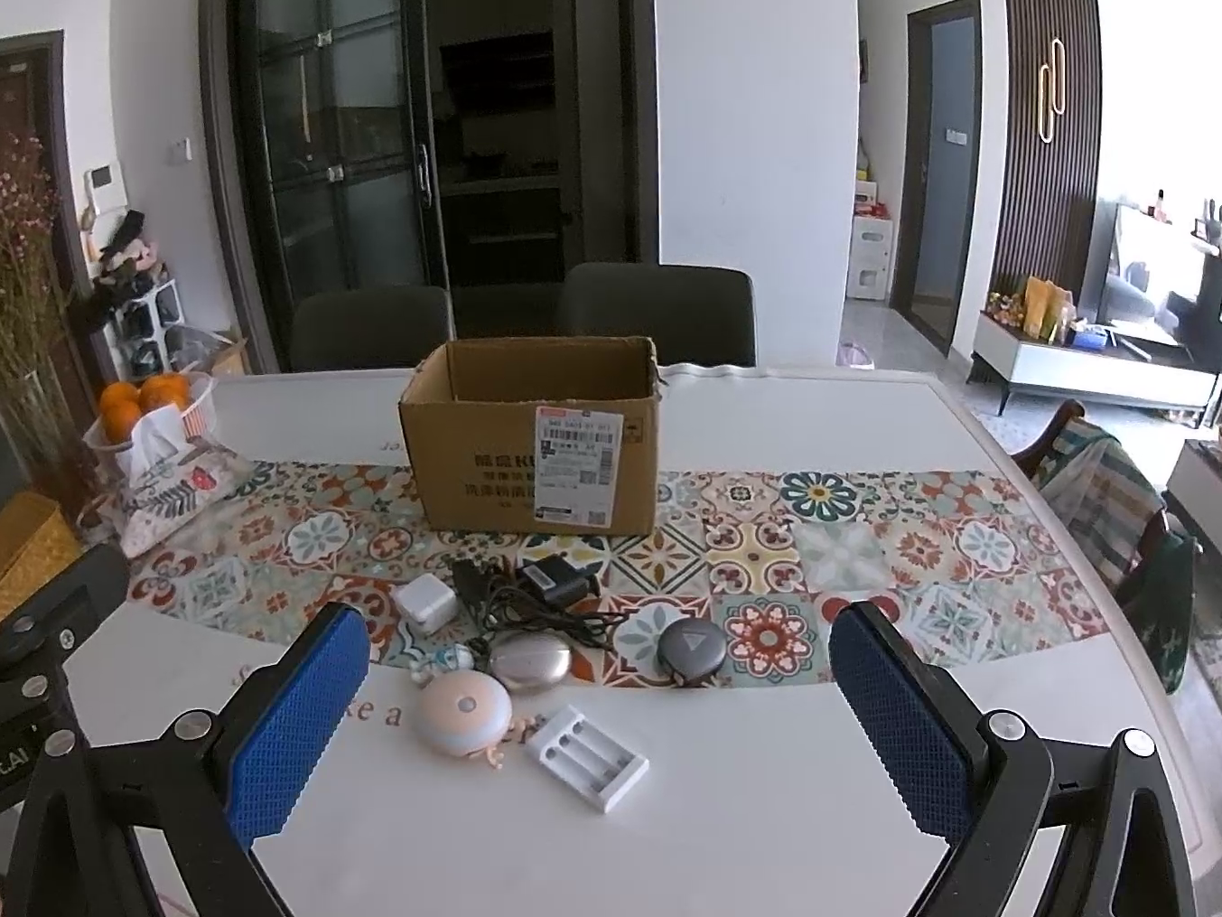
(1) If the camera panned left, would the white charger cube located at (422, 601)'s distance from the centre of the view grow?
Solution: no
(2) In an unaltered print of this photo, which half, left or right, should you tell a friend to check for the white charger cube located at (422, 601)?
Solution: left
